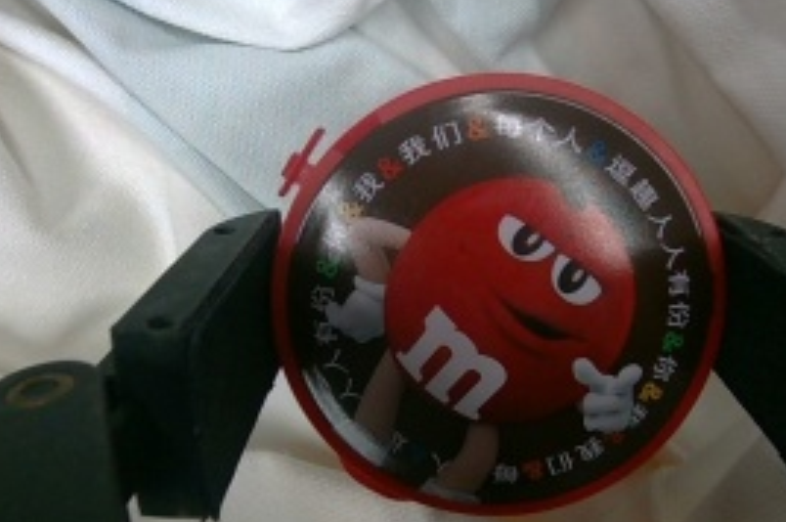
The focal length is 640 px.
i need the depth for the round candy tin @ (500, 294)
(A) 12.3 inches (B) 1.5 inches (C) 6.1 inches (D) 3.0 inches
D
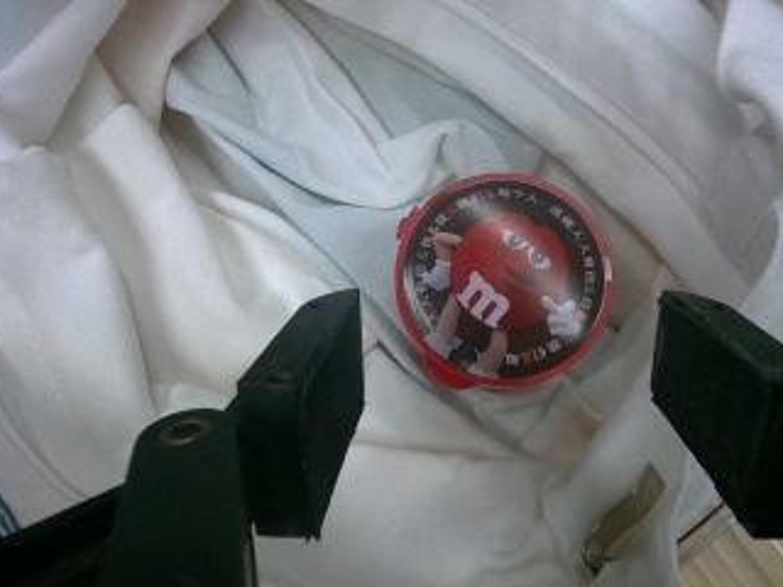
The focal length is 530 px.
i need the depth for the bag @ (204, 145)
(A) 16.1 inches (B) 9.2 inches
B
